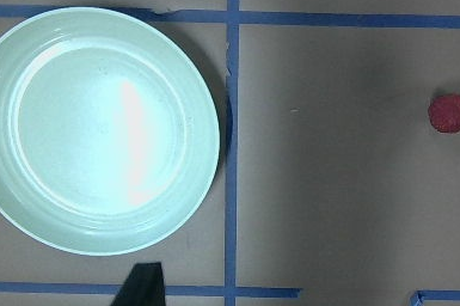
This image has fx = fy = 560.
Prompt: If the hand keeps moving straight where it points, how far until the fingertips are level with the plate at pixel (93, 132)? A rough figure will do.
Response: 11 inches.

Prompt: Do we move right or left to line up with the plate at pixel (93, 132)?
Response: Left.

